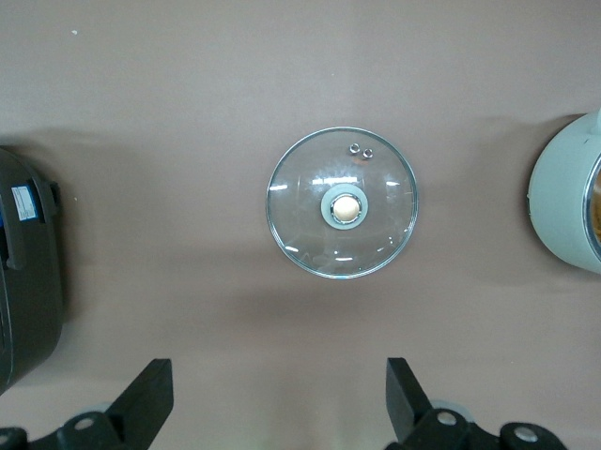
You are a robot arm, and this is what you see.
Compared with the cooker, is the lid down or up in the picture?
=> up
The cooker is the target. Which way does the lid have to move in the image to reach it, right or left?
=> left
Is the lid too wide to grasp if the fingers open to 0.18 m?
=> yes
